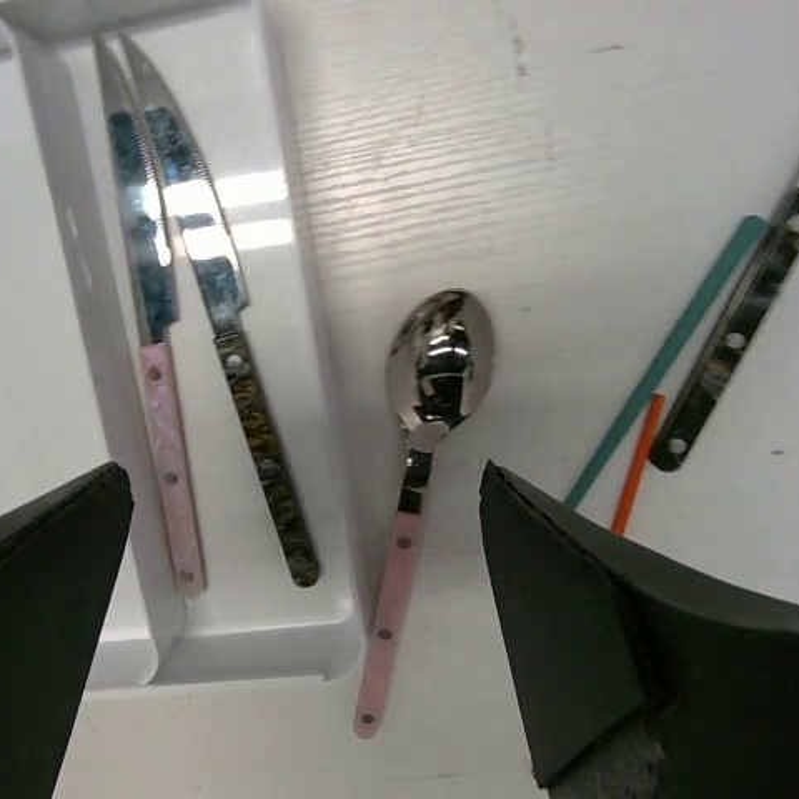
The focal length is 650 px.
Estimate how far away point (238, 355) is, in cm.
26.8
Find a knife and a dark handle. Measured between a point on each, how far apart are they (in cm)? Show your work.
Knife: at (192, 200), depth ≈ 25.9 cm
Dark handle: at (240, 370), depth ≈ 26.9 cm
Offset in the image plane ≈ 7.0 cm
Depth offset = 26.9 − 25.9 = 1.0 cm
Straight-line distance = √(offset in the image plane² + depth offset²) = √(7.0² + 1.0²) = 7.1 cm
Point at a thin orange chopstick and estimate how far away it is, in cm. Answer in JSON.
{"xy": [651, 423], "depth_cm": 26.3}
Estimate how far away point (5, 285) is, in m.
0.276
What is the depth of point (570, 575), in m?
0.096
